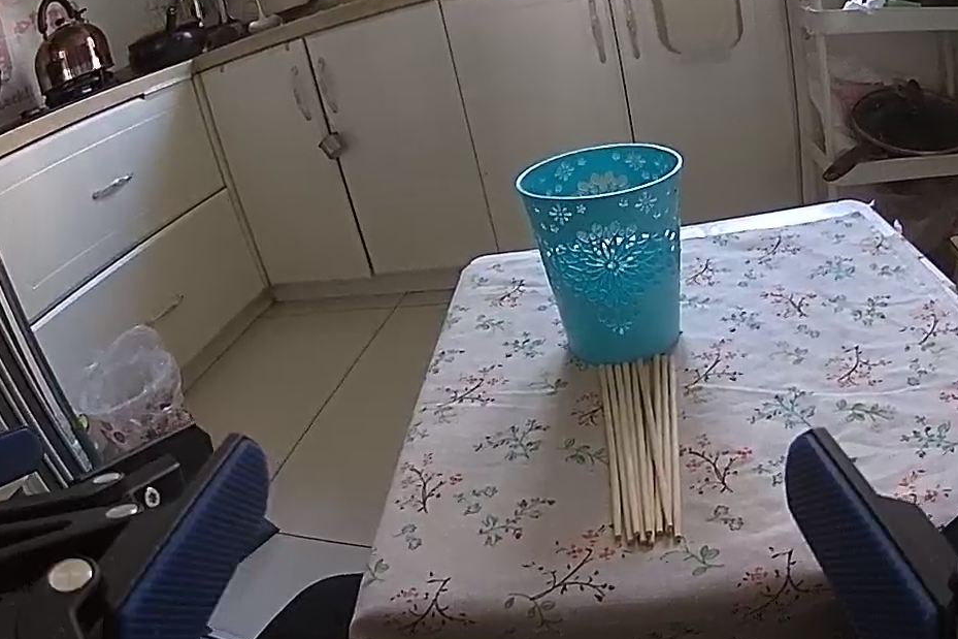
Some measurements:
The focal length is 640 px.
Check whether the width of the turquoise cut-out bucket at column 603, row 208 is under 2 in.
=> no
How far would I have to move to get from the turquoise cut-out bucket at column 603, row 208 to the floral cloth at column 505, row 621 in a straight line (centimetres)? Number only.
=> 29.0
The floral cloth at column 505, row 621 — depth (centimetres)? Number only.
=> 32.5
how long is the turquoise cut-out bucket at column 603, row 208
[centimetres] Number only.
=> 19.3
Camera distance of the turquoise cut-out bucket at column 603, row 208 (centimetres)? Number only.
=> 46.1
